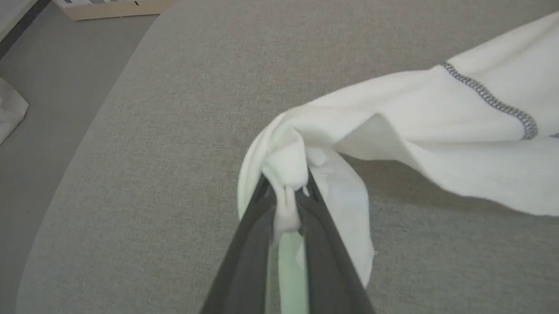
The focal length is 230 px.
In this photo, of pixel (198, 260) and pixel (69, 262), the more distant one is pixel (69, 262).
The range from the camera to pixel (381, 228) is 16.9 centimetres.
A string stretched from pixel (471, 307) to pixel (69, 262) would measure 34.6 centimetres.
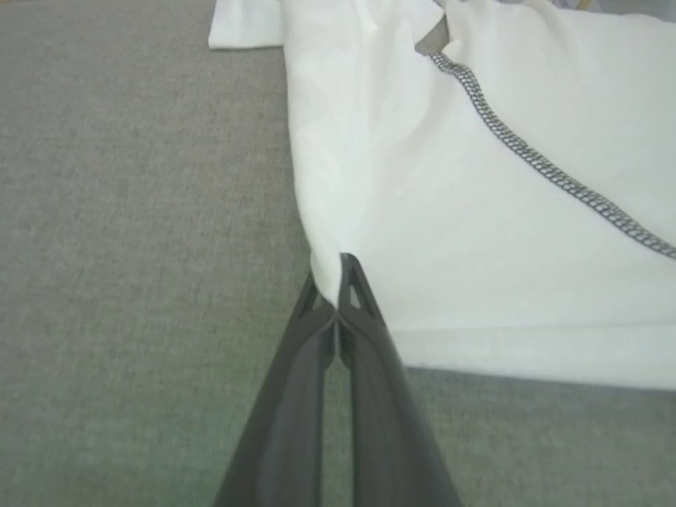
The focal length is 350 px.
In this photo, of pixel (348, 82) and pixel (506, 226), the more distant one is pixel (348, 82).
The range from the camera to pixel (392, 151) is 15.9 centimetres.
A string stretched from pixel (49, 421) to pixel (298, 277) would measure 10.8 centimetres.
